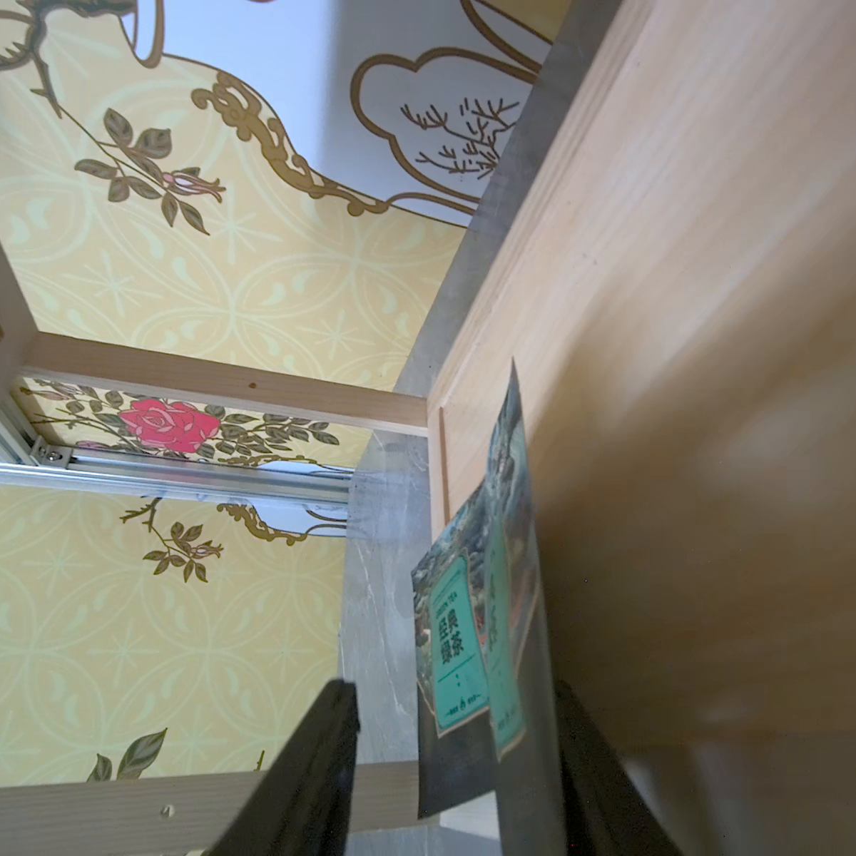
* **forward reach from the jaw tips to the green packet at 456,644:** 5.7 cm
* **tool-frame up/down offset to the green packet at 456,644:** 5.0 cm down
